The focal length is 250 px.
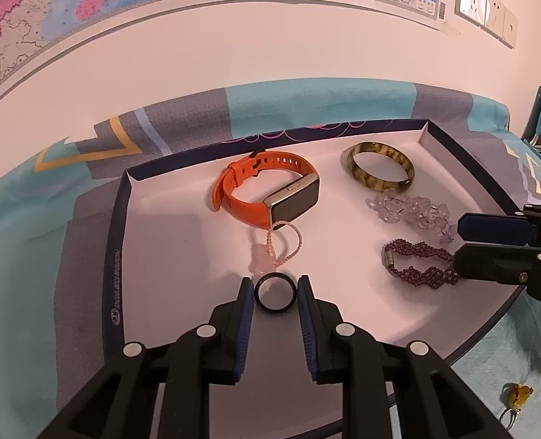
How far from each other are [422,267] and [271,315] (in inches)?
3.97

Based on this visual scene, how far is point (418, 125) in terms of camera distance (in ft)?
0.70

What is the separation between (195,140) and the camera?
239 mm

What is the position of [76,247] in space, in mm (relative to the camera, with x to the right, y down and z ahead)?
(-155, 22, 150)

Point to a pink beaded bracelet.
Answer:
[278,245]

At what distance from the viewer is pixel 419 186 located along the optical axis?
18.5 cm

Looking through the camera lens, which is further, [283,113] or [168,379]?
[283,113]

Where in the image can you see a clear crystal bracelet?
(412, 209)

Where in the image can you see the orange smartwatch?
(268, 191)

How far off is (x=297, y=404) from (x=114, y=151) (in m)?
0.27

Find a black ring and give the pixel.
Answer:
(275,292)

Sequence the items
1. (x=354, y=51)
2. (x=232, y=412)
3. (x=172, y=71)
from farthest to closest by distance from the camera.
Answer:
(x=354, y=51)
(x=172, y=71)
(x=232, y=412)

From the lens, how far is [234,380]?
6.5cm

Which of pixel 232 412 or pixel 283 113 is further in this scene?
pixel 283 113

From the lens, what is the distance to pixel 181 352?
6.6 centimetres

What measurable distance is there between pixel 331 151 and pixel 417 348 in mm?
177

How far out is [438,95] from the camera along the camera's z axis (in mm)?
273

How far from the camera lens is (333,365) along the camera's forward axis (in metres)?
0.07

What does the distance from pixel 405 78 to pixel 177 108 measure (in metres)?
0.30

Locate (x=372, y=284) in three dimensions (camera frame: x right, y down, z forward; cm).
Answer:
(6.0, 3.8, 13.2)

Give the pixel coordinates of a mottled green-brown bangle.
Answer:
(382, 165)

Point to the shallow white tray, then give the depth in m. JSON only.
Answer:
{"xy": [176, 243], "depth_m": 0.152}

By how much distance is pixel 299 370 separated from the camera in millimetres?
103
